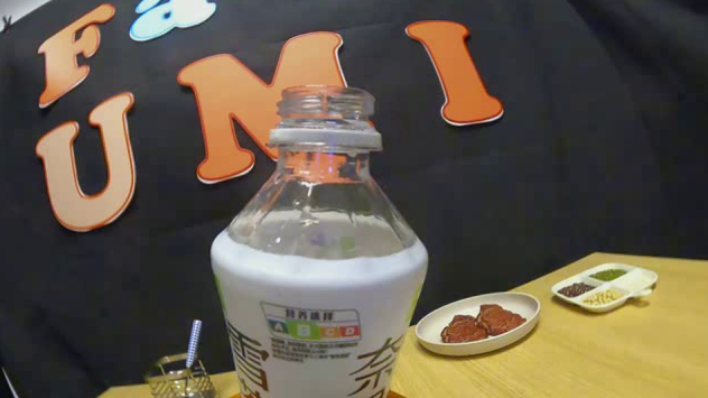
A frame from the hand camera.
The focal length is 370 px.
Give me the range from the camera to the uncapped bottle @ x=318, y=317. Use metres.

The depth is 0.075 metres.

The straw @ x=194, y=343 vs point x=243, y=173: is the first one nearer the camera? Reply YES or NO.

YES.

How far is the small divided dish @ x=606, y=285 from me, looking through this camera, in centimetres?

Around 44.4 centimetres.

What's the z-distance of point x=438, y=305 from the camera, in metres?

Roughly 0.622 metres.

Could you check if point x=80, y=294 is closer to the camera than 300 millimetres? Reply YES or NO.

NO.

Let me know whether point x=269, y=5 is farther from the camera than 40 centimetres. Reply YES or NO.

YES.

